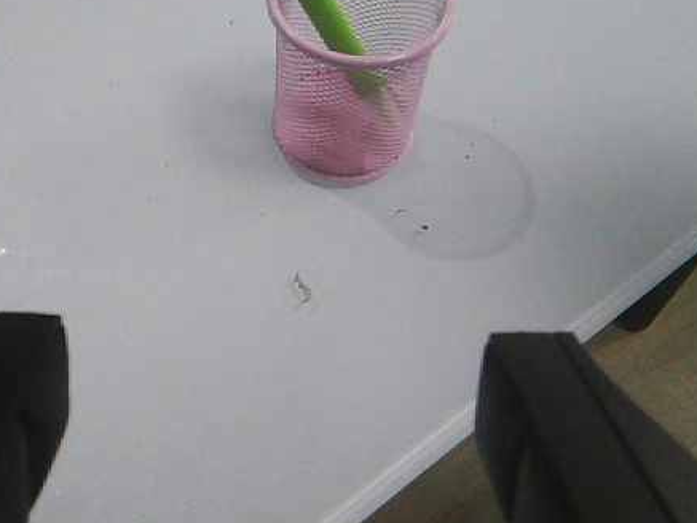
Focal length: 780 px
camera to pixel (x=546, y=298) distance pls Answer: 16.1 inches
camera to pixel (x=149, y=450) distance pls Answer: 13.9 inches
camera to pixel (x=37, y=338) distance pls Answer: 3.9 inches
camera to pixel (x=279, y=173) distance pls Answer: 16.9 inches
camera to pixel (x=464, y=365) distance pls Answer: 15.2 inches
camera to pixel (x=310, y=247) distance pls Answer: 16.1 inches
